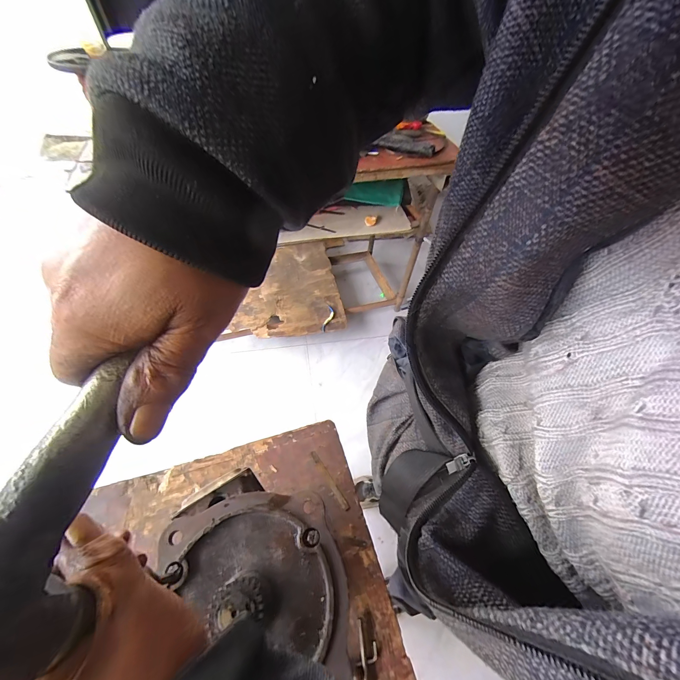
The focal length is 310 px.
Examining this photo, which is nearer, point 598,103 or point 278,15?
point 598,103

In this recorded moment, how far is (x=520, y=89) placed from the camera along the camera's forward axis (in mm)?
147

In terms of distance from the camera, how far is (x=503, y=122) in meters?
0.154

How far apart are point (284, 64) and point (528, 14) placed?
0.111 meters

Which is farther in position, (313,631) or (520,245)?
(313,631)

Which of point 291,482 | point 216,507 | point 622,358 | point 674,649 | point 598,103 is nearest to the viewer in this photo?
point 674,649

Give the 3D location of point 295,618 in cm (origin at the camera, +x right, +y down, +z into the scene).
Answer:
(-4.6, 29.0, 31.8)

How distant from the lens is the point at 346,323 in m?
1.640

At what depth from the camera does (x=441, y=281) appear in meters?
0.152

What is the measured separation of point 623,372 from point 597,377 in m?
0.011

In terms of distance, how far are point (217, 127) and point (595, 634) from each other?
0.193 meters

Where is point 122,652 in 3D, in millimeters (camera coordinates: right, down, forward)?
(-108, 156, 153)

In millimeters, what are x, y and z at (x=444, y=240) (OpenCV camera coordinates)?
(63, -60, 186)

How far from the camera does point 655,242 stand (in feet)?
0.426

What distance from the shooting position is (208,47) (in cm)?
10.6

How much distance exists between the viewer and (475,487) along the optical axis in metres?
0.199

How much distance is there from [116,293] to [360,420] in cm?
139.5

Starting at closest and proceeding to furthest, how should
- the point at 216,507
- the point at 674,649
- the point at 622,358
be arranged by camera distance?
the point at 674,649
the point at 622,358
the point at 216,507

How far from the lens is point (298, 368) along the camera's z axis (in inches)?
61.89

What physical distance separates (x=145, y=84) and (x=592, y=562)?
29.1cm

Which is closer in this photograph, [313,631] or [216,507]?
[313,631]

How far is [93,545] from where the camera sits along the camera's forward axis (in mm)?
171

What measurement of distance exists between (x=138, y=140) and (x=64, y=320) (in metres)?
0.073
